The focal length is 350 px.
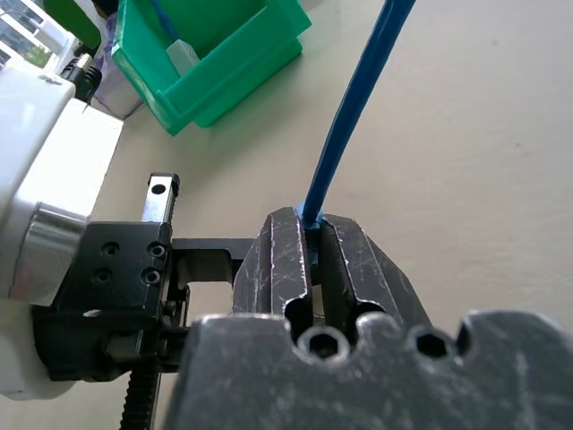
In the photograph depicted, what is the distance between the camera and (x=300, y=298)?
65 mm

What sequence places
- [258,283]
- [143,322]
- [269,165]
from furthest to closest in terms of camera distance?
[269,165]
[143,322]
[258,283]

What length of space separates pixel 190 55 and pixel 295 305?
1.094 ft

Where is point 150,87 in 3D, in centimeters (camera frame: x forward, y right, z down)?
(27.2, -10.1, -9.9)

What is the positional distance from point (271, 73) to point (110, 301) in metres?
0.240

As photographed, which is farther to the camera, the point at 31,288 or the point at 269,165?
the point at 269,165

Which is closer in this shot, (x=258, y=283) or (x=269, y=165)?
(x=258, y=283)

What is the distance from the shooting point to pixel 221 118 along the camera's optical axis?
30.9cm

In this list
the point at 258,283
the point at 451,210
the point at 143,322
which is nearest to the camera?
the point at 258,283

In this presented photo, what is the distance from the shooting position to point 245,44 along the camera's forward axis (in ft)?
0.867

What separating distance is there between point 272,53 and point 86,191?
231 mm

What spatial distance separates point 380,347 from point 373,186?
0.462ft

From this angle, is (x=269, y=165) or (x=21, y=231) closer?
(x=21, y=231)

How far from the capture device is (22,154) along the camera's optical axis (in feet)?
0.235

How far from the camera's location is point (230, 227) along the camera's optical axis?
0.225 m

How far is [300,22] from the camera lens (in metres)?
0.262

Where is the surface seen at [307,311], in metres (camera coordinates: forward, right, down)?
(0.067, 0.005, 0.018)

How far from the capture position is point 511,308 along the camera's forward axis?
12.3 cm

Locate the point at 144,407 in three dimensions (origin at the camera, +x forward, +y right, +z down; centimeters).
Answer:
(12.0, -4.7, 6.6)

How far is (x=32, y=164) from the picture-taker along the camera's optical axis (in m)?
0.074

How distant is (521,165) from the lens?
0.146 m

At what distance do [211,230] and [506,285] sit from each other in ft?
0.549

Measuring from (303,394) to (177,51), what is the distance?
357mm
